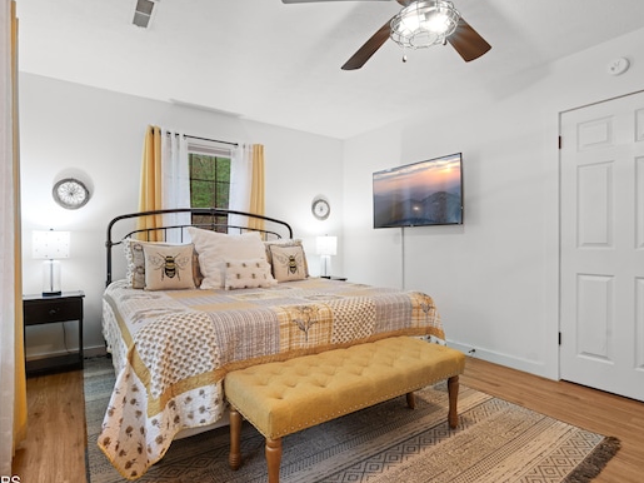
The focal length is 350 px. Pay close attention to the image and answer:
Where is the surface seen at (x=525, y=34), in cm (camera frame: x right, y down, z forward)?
(143, -146, 252)

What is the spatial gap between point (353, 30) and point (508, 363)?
3.02 m

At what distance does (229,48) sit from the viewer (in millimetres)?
2596

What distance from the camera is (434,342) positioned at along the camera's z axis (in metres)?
2.57

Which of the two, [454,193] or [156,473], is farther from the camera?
[454,193]

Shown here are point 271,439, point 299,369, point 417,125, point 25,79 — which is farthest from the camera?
point 417,125

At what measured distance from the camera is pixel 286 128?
4547mm

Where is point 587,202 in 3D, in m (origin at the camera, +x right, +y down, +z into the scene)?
(2.03, -0.30, 2.77)

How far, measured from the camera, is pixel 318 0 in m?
1.64

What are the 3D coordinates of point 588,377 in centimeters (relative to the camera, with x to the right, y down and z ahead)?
(202, 103, 275)

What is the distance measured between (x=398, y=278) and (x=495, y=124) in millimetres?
1928

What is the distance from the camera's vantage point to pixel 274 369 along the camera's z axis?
1725mm

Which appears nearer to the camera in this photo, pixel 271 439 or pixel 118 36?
pixel 271 439

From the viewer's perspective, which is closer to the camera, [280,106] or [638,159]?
[638,159]

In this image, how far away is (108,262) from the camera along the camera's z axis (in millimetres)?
3246

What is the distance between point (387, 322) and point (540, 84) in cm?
243

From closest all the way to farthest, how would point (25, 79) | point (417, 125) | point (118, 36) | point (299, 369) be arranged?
1. point (299, 369)
2. point (118, 36)
3. point (25, 79)
4. point (417, 125)

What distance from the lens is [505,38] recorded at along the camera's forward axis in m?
2.56

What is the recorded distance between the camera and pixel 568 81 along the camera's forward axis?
286 cm

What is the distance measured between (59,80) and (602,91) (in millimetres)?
4520

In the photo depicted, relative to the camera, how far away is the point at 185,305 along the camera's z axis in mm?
2057

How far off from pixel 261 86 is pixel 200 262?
1.74 metres

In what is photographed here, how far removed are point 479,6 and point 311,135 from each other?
286 cm
